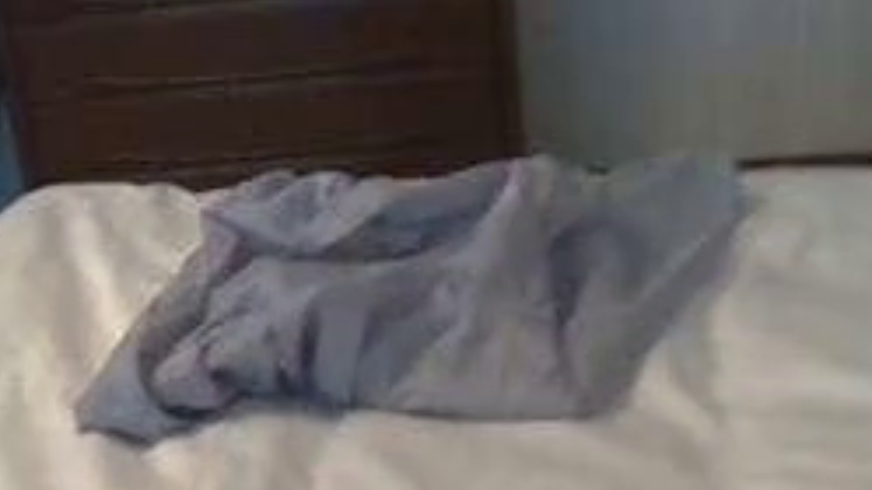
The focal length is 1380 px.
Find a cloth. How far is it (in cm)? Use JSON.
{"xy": [509, 292], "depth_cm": 106.6}
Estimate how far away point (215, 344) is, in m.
1.017
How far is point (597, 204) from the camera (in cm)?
125.1
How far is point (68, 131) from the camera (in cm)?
311.9
